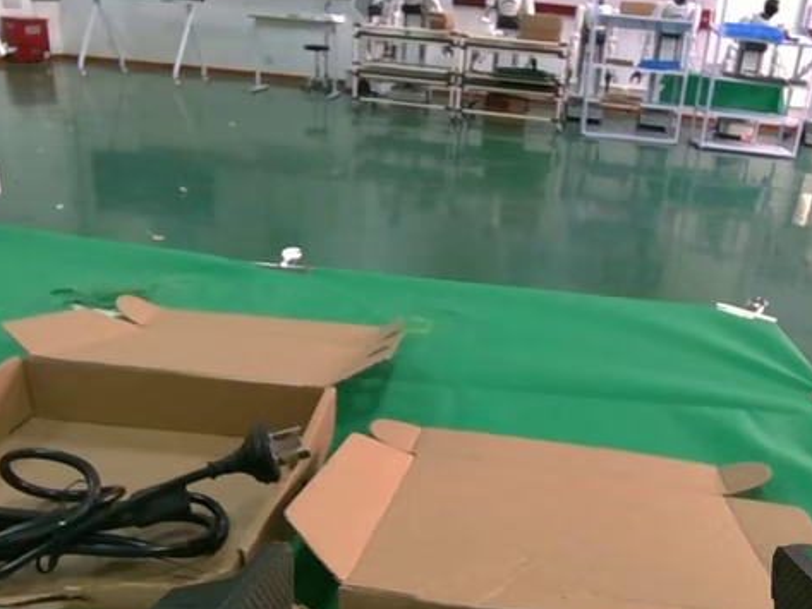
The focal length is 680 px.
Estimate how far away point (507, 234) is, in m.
3.409
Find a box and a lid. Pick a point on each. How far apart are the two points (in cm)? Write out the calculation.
Box: at (545, 560), depth ≈ 36.9 cm
Lid: at (217, 345), depth ≈ 61.1 cm
Offset across the image ≈ 29.4 cm
Depth offset = 61.1 - 36.9 = 24.2 cm
Distance = √(offset across the image² + depth offset²) = √(29.4² + 24.2²) = 38.1 cm
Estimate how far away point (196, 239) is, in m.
3.002
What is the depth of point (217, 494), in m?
0.451
